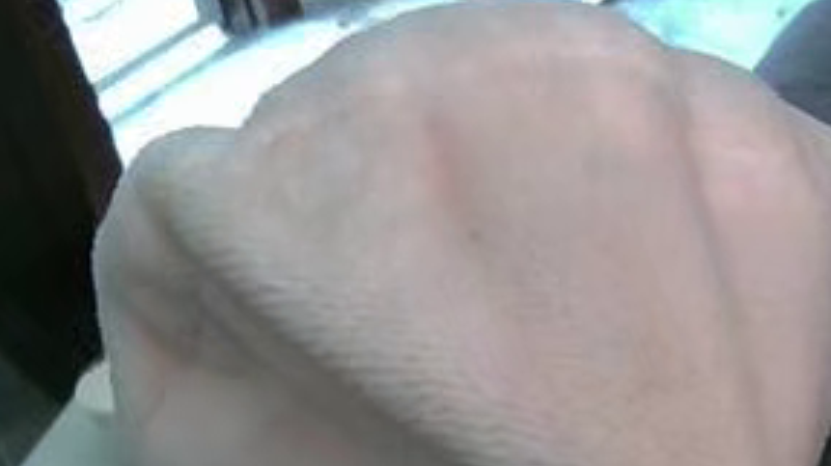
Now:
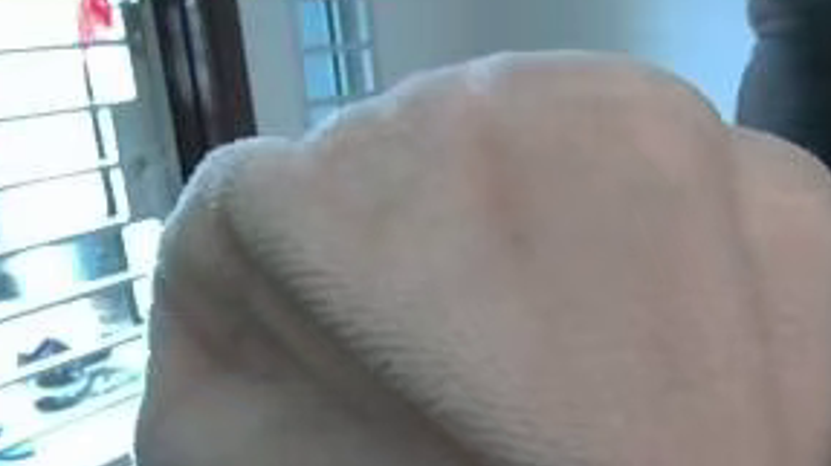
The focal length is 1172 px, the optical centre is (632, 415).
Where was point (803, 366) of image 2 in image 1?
moved
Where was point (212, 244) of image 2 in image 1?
on the gripper
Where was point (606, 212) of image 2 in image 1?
moved
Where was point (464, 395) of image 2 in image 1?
moved
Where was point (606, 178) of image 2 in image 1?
moved
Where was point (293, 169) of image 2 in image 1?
on the gripper
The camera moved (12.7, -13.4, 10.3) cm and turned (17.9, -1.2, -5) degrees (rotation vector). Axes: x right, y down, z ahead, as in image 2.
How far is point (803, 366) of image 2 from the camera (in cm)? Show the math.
Match in image 1: it moved, so can't triangulate
Estimated depth: about 8.1 cm
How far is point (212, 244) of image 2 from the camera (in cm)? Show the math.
Match in image 1: it moves with the camera, so can't triangulate
Estimated depth: about 8.7 cm
